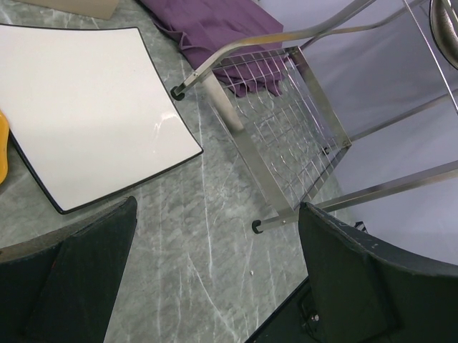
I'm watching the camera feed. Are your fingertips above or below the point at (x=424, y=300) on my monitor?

above

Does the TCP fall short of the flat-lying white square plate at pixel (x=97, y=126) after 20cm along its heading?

no

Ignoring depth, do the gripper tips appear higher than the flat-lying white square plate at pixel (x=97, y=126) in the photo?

no

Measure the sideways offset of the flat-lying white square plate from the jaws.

left: 15.3cm

